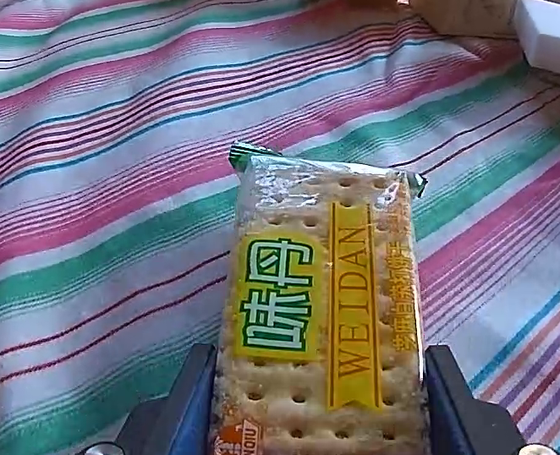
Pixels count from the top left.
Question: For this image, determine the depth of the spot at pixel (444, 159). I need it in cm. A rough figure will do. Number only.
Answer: 20

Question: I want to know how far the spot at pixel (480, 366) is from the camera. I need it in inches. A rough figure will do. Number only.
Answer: 5

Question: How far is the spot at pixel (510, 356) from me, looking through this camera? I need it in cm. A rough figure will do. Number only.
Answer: 13

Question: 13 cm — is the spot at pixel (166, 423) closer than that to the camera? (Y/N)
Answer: Y

